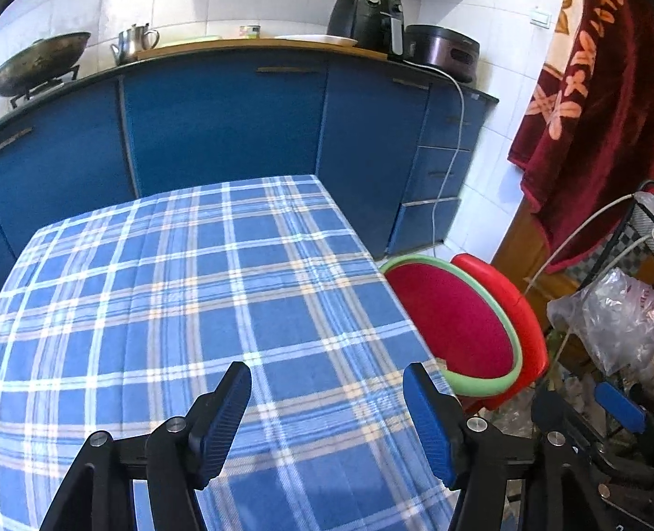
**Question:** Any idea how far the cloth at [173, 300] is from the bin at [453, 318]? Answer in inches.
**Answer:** 17.2 in

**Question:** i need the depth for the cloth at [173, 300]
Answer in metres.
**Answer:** 0.256 m

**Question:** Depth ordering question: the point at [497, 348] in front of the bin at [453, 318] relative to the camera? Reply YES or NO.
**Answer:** YES

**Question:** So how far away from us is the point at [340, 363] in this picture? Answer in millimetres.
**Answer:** 227 mm

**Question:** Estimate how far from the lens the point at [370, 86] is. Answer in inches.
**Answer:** 26.2 in

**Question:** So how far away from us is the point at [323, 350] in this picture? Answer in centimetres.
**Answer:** 23.5 cm

